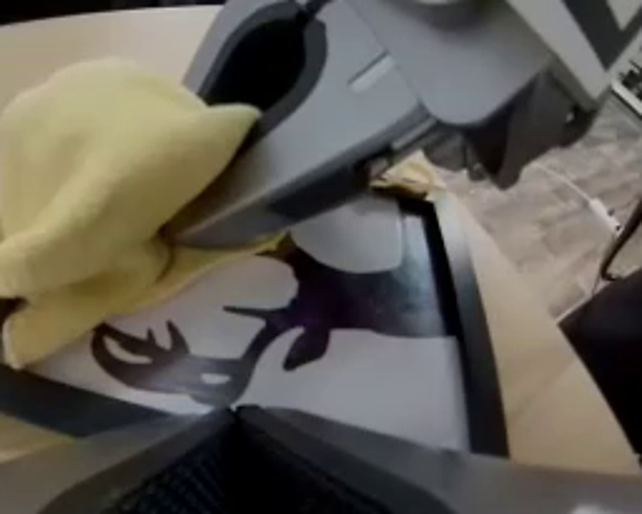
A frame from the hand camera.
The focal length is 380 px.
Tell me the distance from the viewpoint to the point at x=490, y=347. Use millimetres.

164mm.

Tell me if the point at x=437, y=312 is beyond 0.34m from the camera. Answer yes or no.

No.

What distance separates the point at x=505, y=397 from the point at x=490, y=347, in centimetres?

2.3cm.

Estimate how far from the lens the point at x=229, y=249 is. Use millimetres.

139mm.

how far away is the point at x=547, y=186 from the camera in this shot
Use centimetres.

182.4cm.

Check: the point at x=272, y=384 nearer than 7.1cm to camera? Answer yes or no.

No.

